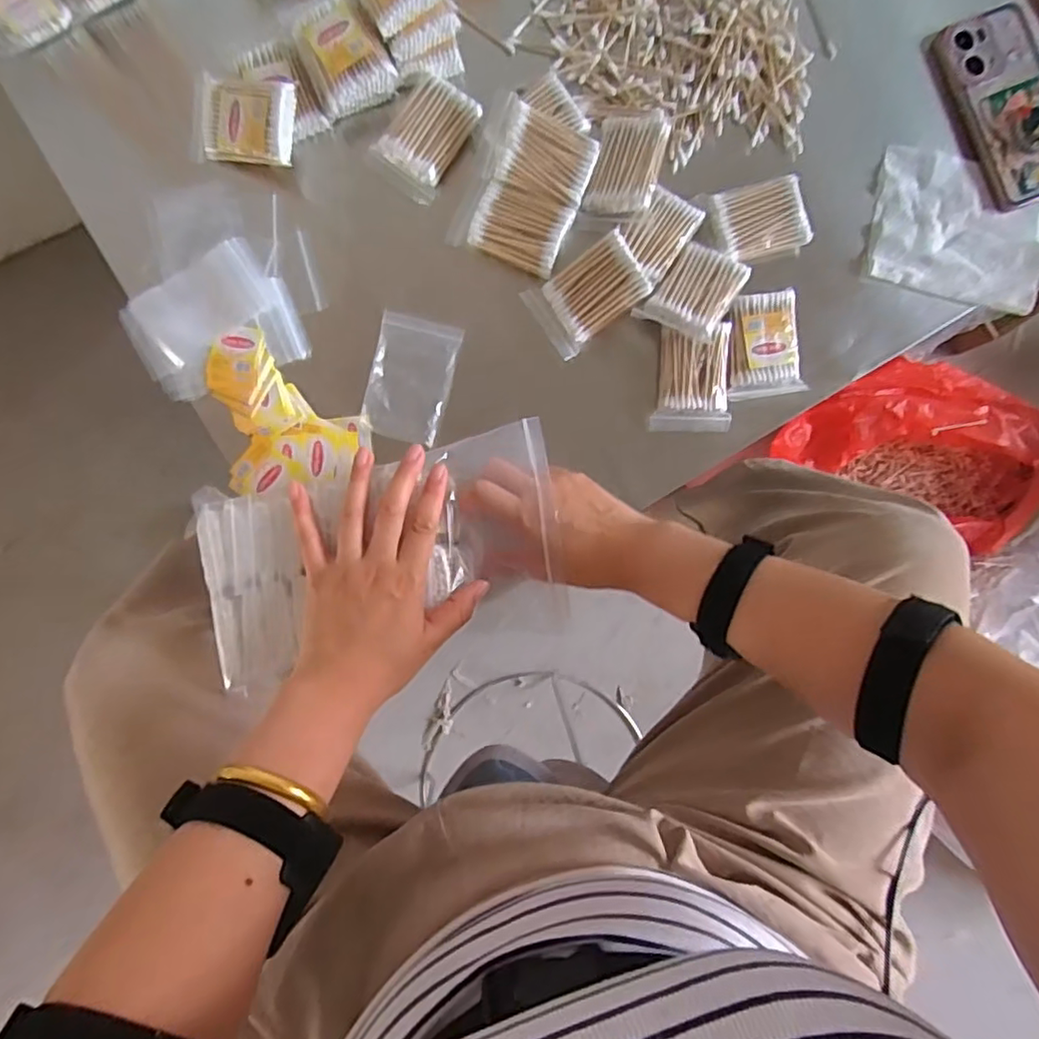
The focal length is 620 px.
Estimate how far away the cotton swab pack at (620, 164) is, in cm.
49.9
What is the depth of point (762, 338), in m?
0.50
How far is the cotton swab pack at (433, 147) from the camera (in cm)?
49.6
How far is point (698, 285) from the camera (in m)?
0.49
